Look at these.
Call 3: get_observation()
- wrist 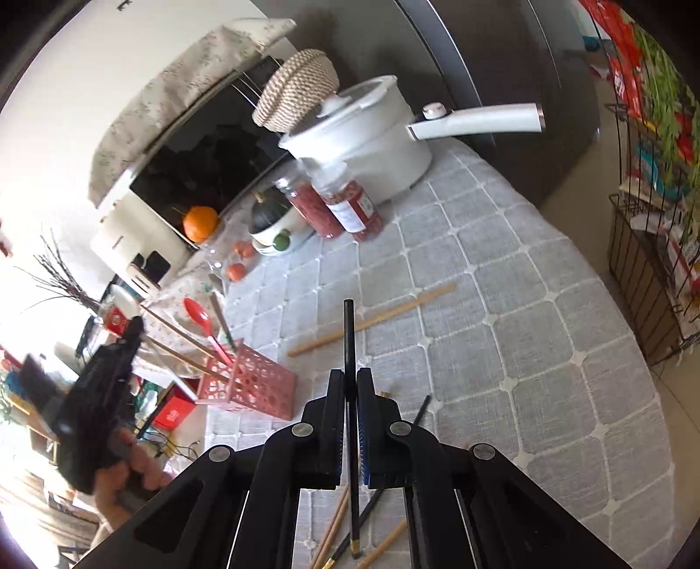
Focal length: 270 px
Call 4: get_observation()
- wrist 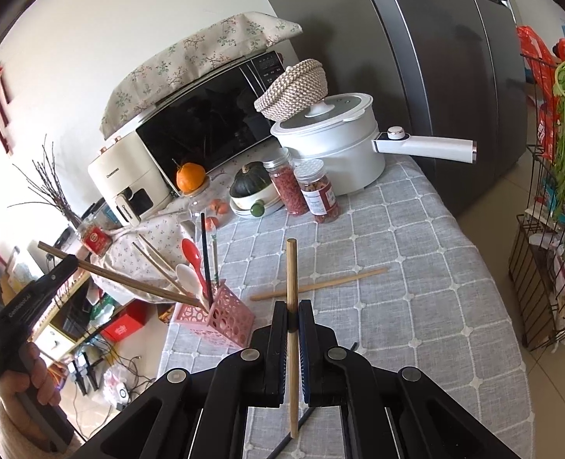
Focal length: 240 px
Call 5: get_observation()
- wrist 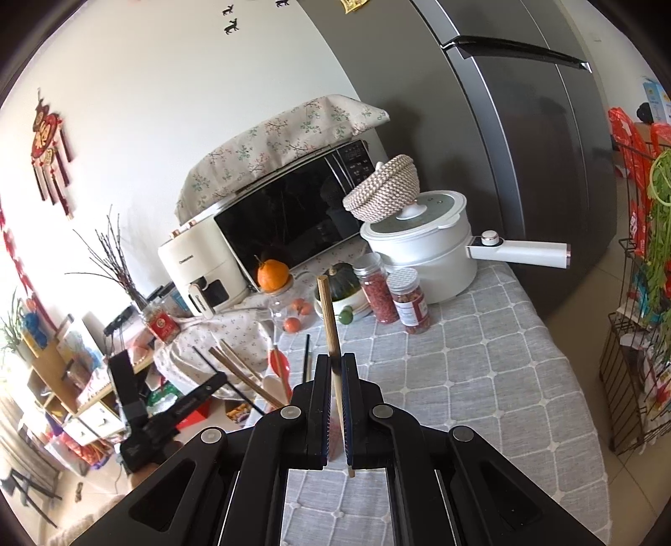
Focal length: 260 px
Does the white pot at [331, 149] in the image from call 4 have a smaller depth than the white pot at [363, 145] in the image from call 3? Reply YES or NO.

NO

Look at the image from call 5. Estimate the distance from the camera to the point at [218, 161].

52.4 centimeters

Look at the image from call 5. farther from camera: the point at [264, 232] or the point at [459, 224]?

the point at [264, 232]

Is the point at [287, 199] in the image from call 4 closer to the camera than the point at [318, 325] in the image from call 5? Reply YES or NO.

YES

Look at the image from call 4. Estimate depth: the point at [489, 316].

20.2 centimeters

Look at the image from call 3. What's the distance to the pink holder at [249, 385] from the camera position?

27.3 centimeters

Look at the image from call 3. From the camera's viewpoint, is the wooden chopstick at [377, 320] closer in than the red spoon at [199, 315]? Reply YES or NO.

NO

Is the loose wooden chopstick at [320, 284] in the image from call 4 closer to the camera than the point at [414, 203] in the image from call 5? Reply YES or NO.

YES

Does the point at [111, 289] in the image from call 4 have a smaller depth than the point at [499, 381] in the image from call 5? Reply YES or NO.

NO

